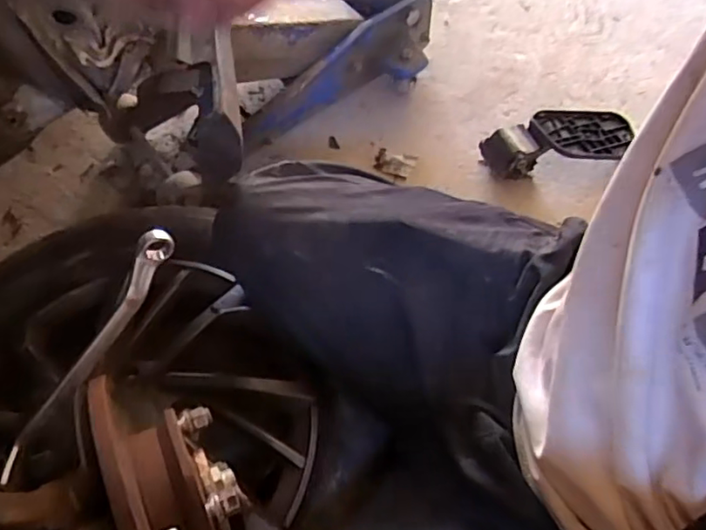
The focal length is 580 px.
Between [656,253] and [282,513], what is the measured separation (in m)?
0.45

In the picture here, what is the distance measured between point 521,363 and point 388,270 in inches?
5.89

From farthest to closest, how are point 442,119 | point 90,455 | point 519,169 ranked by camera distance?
point 442,119 → point 519,169 → point 90,455

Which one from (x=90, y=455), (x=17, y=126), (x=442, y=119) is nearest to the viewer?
(x=90, y=455)

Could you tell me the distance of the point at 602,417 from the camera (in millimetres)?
385

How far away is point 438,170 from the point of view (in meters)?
1.01

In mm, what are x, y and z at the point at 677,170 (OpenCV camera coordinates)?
(168, -49, 301)

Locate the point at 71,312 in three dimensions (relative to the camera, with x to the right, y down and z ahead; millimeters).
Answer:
(-341, 58, 707)

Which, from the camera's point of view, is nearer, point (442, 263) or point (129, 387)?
point (442, 263)

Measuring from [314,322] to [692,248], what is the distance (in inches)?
14.25

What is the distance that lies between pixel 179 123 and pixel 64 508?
80.5 centimetres

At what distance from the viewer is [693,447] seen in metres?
0.31

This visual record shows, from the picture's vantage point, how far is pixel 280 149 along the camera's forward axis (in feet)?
3.42

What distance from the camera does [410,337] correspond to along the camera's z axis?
21.76 inches

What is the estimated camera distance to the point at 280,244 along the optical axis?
57.9 centimetres

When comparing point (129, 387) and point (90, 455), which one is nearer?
point (90, 455)

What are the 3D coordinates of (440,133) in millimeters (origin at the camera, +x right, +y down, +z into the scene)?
(157, -236, 1046)

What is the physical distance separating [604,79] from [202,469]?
100.7cm

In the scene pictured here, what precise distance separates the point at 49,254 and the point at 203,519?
1.540ft

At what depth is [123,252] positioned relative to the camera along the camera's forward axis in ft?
2.42

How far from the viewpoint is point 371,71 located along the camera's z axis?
1012 mm

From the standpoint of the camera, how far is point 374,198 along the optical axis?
584 millimetres

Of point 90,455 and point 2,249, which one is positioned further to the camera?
point 2,249
